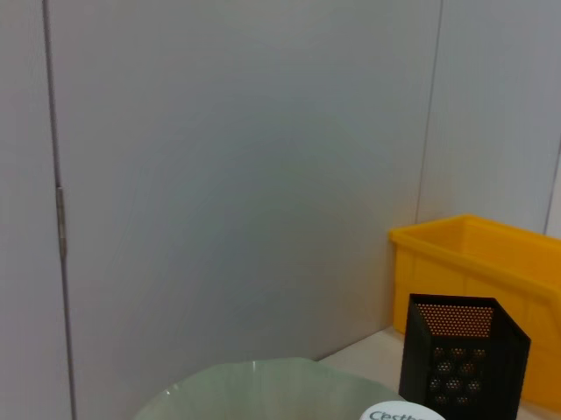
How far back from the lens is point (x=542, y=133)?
0.817 metres
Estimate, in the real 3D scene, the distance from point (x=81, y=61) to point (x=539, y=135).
0.707 metres
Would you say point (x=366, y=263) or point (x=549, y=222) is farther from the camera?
Point (x=549, y=222)
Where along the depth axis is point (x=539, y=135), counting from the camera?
0.809 metres
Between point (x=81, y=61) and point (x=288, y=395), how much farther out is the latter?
0.101 metres
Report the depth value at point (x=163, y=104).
0.366 metres
